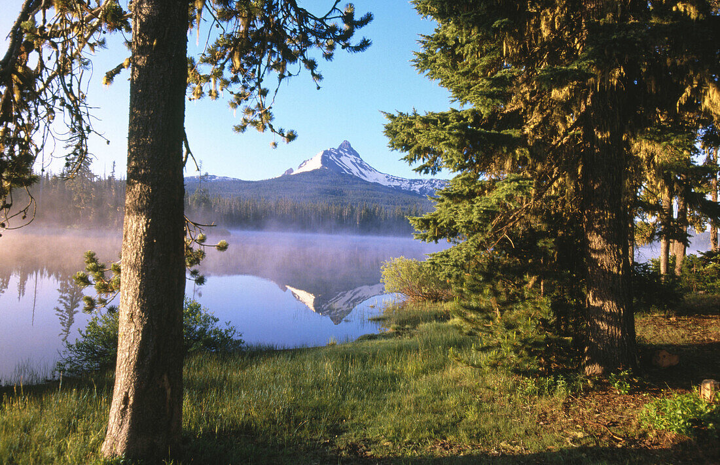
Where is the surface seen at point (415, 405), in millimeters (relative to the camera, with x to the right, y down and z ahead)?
(860, 2656, 4984)

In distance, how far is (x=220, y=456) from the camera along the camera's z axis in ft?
11.5

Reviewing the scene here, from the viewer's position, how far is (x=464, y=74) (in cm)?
609

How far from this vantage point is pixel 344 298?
22.8 meters

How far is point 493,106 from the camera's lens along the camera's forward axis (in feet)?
19.2

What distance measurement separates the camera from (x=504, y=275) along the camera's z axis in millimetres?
5449

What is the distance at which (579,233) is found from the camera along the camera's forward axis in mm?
5684

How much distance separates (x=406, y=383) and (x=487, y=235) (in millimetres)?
3035

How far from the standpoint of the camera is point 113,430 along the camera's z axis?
312 centimetres

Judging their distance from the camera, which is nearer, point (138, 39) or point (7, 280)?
point (138, 39)

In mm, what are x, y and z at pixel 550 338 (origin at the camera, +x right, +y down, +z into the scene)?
(2907, 1616, 4941)

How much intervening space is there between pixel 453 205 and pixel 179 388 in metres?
4.62

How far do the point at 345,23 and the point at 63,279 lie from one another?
78.8 ft

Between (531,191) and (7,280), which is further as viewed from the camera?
(7,280)

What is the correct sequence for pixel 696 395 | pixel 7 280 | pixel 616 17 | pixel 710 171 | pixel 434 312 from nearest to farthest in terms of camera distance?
pixel 696 395 → pixel 616 17 → pixel 710 171 → pixel 434 312 → pixel 7 280

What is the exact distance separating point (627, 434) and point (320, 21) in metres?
7.36

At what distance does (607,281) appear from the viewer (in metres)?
5.16

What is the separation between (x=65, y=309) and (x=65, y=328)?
89.9 inches

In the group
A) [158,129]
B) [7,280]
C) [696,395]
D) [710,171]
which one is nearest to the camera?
[158,129]

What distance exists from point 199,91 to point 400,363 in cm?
680

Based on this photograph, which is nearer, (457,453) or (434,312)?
(457,453)

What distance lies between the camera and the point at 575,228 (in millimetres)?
5715

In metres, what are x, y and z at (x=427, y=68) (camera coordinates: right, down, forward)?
(1.53, -3.70, 7.30)
